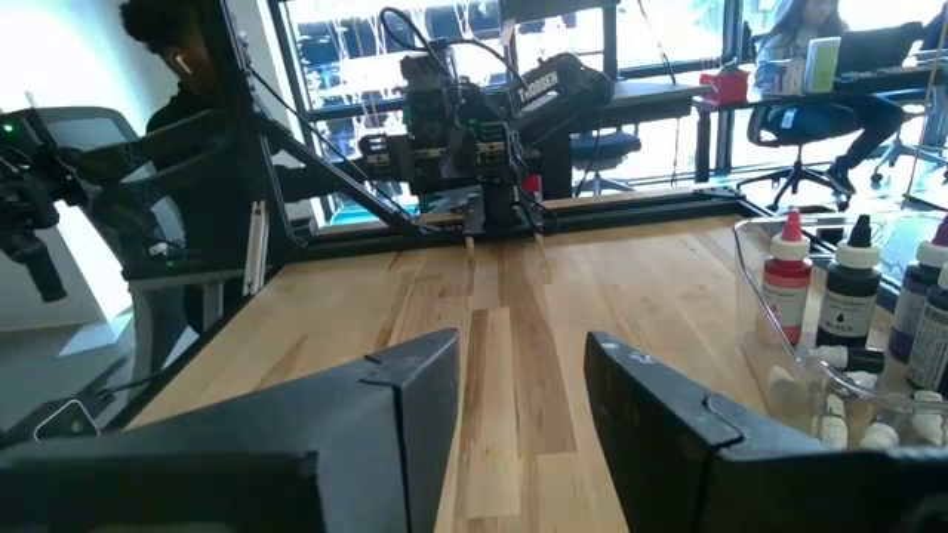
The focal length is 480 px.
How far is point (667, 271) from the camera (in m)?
0.589
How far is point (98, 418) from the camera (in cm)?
42.5
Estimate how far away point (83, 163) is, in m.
0.665
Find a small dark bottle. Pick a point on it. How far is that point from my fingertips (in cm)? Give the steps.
Where the fingertips would meet: at (530, 349), depth ≈ 10.9 cm
Small dark bottle: at (853, 274), depth ≈ 36.3 cm
Forward = object depth − fingertip depth = 36.3 − 10.9 = 25.4 cm
Right of the fingertips ≈ 27.2 cm
Down from the fingertips ≈ -1.3 cm
Straight-line distance = √(forward² + right² + down²) = √(25.4² + 27.2² + (-1.3)²) = 37.2 cm
